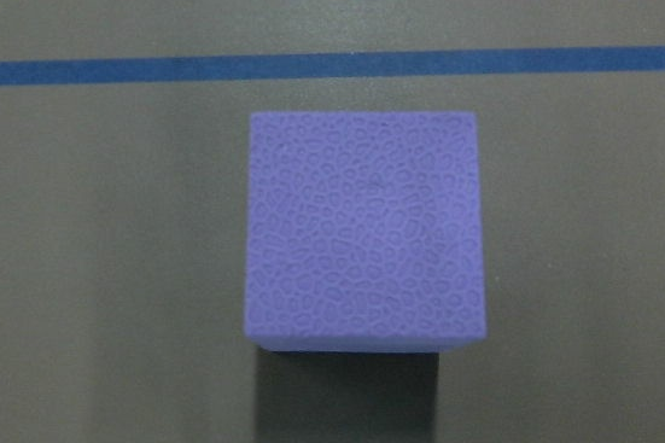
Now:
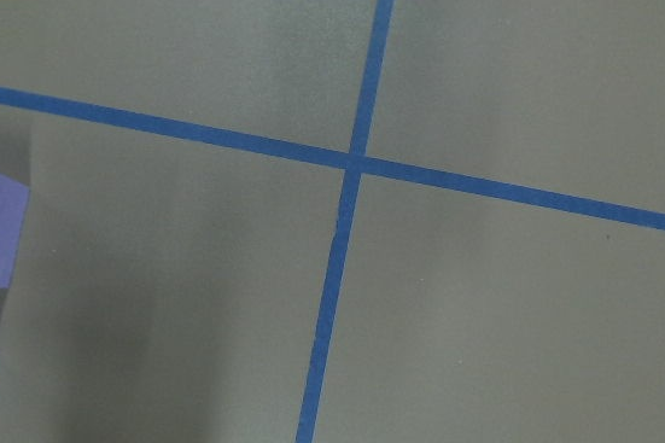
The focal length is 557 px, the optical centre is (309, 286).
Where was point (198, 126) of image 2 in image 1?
[664, 47]
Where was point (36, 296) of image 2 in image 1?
[487, 357]
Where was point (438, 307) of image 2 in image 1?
out of view
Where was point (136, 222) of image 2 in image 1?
[615, 208]
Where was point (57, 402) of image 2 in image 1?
out of view
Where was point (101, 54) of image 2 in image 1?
out of view
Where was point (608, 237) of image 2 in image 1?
out of view
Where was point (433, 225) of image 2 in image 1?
out of view
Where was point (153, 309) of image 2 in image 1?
out of view
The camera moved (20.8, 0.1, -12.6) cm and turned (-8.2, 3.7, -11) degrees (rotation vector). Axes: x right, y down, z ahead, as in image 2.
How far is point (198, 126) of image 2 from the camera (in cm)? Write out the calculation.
Same point in image 1: (664, 47)
Lens distortion: small
Corrected for the turn = (664, 47) rotated by (8.2, -3.7, 11) degrees = (683, 32)
Disparity in x = 683 - 198 = 485 px
Pixels from centre = 683 - 309 = 374 px
Depth = (focal length * move right - pixels from centre * move ahead) / disparity = (557 * 20.8 - 374 * (-12.6)) / 485 = (11585.6 - (-4712.4)) / 485 = 16298 / 485 = 33.6 cm
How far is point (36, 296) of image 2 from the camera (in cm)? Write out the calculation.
Same point in image 1: (487, 357)
Lens distortion: small
Corrected for the turn = (487, 357) rotated by (8.2, -3.7, 11) degrees = (438, 305)
Disparity in x = 438 - 36 = 402 px
Pixels from centre = 438 - 309 = 129 px
Depth = (focal length * move right - pixels from centre * move ahead) / disparity = (557 * 20.8 - 129 * (-12.6)) / 402 = (11585.6 - (-1625.4)) / 402 = 13211 / 402 = 32.9 cm
